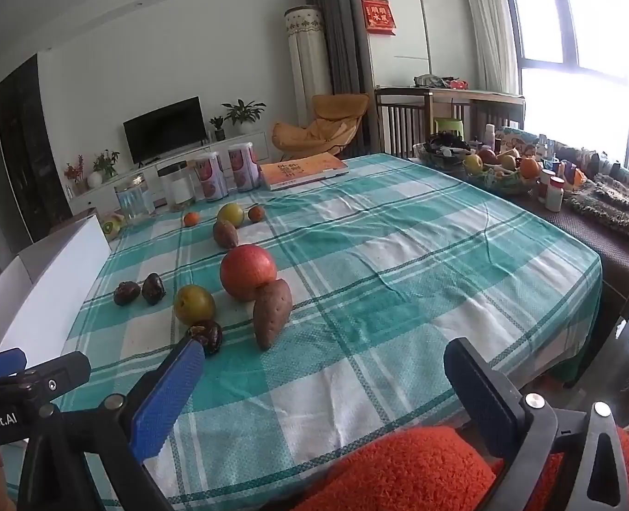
How much greater is the camera distance to pixel x=120, y=112 than to pixel x=329, y=293? -> Pixel x=120, y=112 is farther by 1.89 metres.
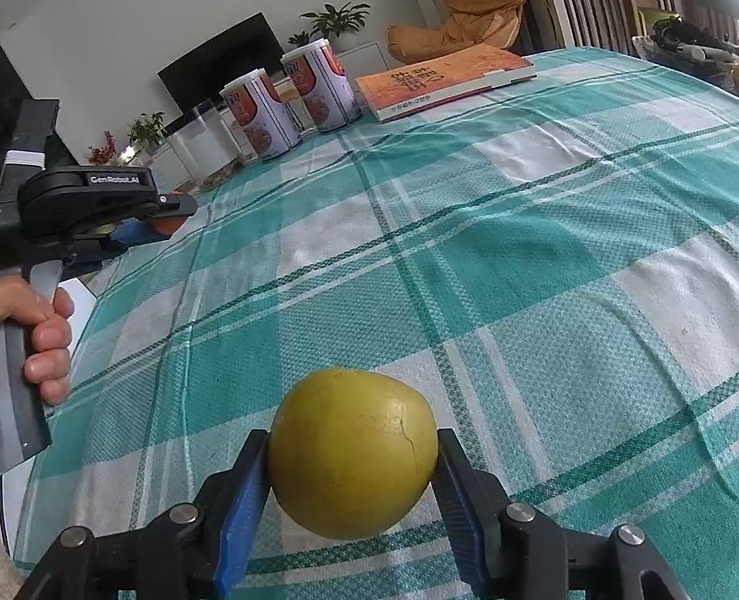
How much greater is the camera distance to pixel x=340, y=539 than to pixel x=587, y=558? -> Pixel x=340, y=539 is farther by 0.04 metres.
